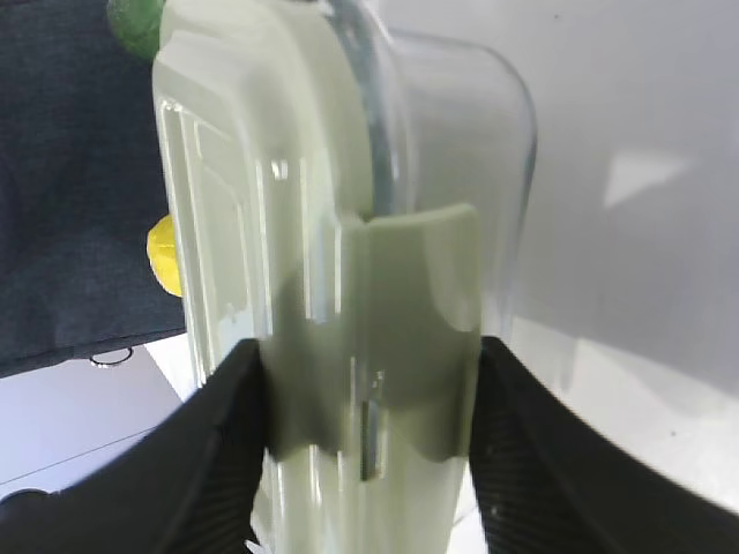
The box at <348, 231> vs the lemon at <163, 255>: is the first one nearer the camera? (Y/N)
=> Y
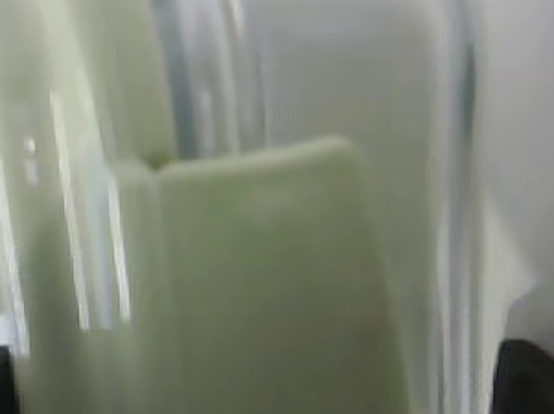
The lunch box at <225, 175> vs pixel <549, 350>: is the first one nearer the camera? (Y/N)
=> Y
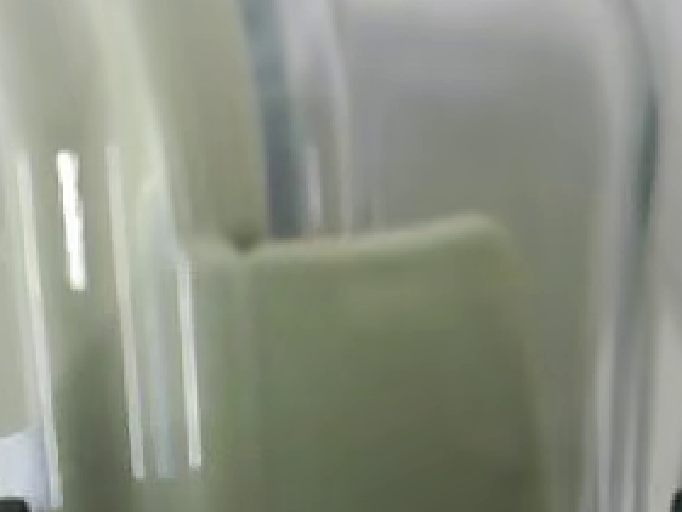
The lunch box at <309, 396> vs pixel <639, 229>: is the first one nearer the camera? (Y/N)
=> Y
